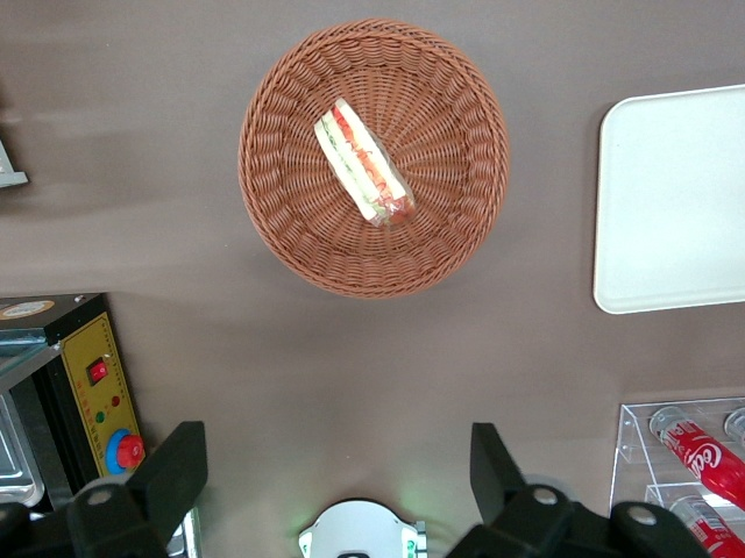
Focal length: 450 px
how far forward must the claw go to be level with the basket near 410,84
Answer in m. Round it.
The basket near 410,84: 0.38 m.
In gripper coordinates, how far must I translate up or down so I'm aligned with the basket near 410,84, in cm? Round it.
It's 22 cm up in the gripper's frame.
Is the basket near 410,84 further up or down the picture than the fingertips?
In the picture, the basket near 410,84 appears further up.
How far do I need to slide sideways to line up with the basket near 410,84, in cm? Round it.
For the basket near 410,84: 5 cm right.
